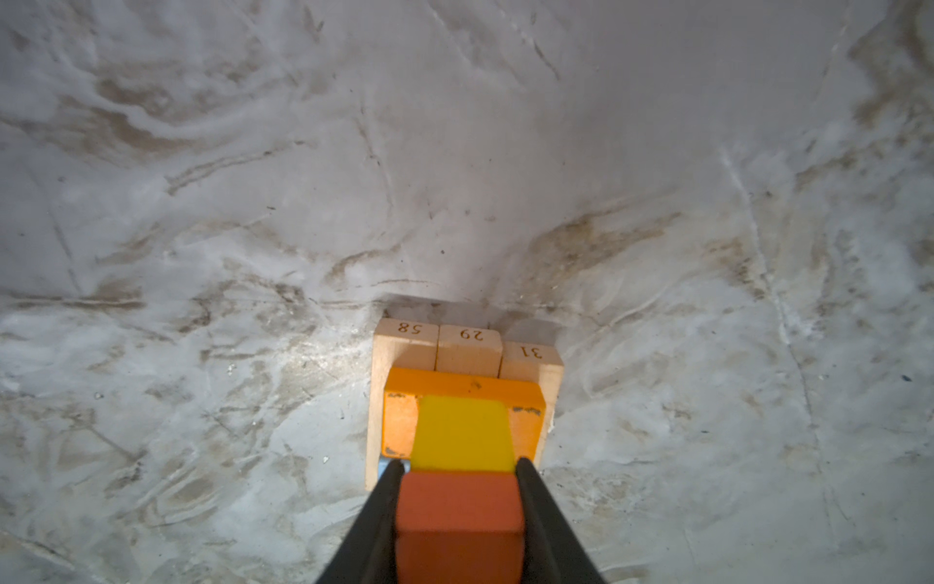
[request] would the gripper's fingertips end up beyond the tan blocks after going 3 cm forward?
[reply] no
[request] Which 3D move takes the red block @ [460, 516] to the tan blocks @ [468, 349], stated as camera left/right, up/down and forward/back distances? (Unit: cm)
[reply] right: 0.3 cm, then up: 2.7 cm, then forward: 5.0 cm
